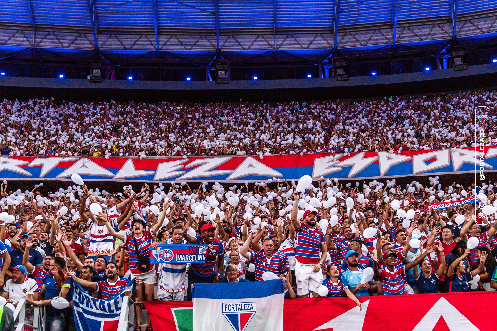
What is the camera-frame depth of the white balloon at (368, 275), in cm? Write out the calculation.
Edge pixels: (367, 267), (366, 282)
Real size across the view ≈ 20.5 cm
Size in the image = √((367 - 366)² + (282 - 267)²) = 15 px
Focal length ≈ 440 px
Distance = focal length × real size / size in the image = 440 × 20.5 / 15 = 601.3 cm
